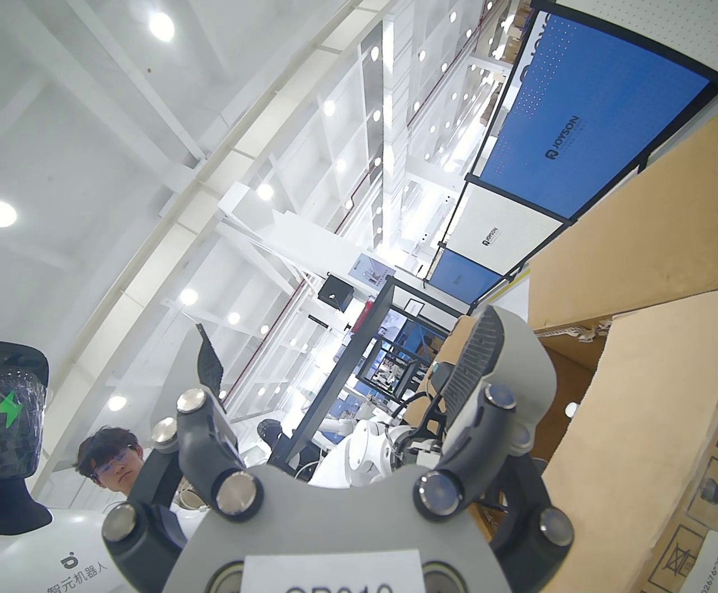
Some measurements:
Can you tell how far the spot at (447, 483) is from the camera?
Approximately 0.2 feet
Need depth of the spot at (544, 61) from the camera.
Approximately 5.0 feet
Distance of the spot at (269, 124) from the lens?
Approximately 12.7 feet
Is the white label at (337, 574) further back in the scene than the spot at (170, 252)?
No
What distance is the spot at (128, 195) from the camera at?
Approximately 11.9 feet
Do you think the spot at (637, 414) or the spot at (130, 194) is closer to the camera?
The spot at (637, 414)
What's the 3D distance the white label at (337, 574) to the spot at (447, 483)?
Approximately 0.1 feet
